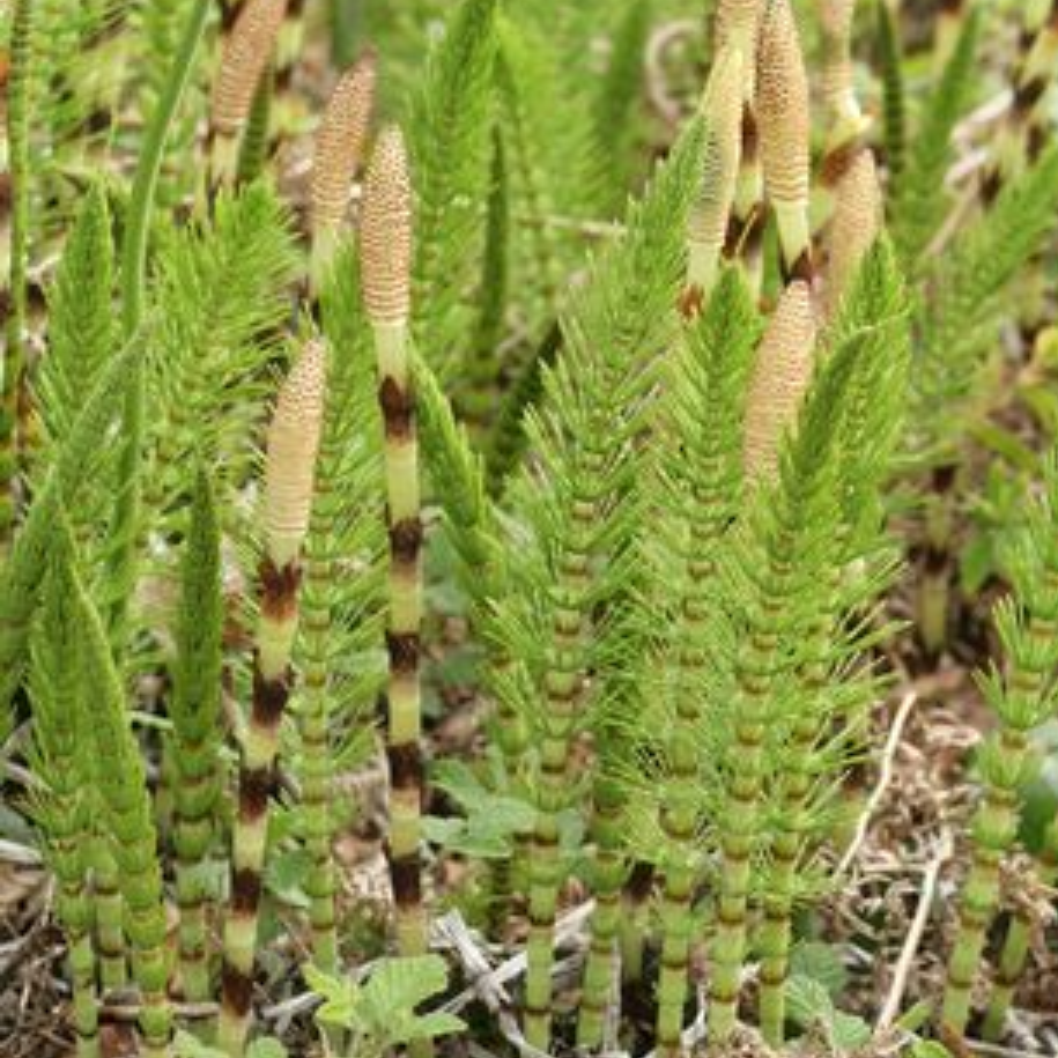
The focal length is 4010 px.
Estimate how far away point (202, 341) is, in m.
1.475
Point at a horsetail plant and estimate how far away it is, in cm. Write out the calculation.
Position in the image: (584, 535)
Edges: (529, 1042), (695, 133)
Size in pixels = sqrt((695 - 529)**2 + (1042 - 133)**2) = 924 px
Physical size ~ 32.6 cm
Distance = focal length * physical size / size in pixels = 4010 * 32.6 / 924 = 141.5 cm
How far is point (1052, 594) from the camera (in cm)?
144.3
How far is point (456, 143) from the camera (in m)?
1.513
